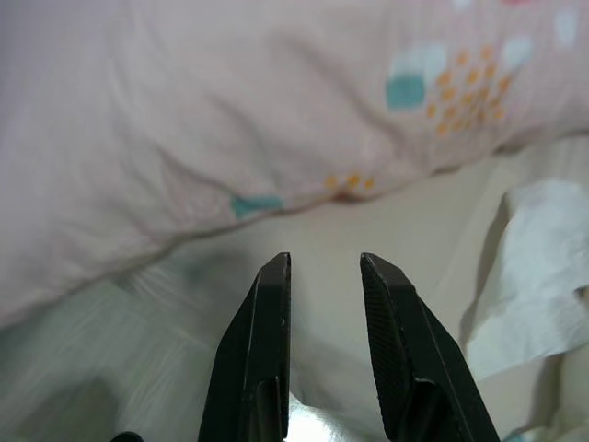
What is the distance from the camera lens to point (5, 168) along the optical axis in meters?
0.194

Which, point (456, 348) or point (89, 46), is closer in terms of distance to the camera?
point (456, 348)

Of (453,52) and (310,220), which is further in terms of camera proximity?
(310,220)

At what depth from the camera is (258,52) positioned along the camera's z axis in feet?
0.679

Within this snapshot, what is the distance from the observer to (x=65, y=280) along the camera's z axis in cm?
22.1

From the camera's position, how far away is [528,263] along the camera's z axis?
0.915ft

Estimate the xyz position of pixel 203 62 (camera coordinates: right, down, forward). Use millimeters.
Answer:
(-49, -85, 202)

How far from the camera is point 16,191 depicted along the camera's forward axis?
0.194 metres

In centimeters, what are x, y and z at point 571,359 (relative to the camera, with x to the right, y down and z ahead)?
(19.7, 10.1, 26.5)

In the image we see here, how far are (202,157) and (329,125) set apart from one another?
79mm

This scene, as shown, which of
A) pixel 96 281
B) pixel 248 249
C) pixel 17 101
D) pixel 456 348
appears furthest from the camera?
pixel 248 249

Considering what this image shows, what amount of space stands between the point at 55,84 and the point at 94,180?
54mm

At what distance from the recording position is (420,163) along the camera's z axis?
26.6 centimetres

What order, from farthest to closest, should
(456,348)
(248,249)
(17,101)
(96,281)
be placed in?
(248,249)
(96,281)
(17,101)
(456,348)

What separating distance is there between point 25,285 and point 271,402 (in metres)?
0.204

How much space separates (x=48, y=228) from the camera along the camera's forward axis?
20.2cm

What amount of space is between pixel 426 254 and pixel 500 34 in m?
0.158

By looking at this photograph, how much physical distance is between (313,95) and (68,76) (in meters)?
0.132

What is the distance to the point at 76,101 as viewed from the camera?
0.194 m

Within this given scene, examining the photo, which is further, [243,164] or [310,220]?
[310,220]

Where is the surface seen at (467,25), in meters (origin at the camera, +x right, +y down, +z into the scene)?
(0.104, -0.116, 0.222)

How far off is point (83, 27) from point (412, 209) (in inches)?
10.03

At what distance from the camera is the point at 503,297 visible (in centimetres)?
27.6
